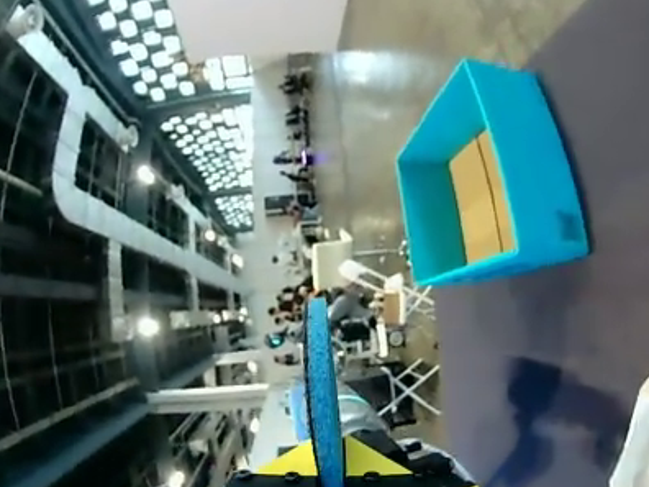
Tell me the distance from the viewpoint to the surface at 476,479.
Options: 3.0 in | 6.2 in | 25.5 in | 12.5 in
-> 25.5 in
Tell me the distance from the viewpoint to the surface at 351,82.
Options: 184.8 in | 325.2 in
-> 184.8 in
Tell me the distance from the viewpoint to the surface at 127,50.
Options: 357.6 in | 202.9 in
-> 202.9 in
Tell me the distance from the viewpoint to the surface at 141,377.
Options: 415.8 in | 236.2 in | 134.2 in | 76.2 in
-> 236.2 in
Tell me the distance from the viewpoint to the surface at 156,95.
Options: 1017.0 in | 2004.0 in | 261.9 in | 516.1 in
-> 261.9 in
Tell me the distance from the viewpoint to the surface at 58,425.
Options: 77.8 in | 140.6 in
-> 140.6 in
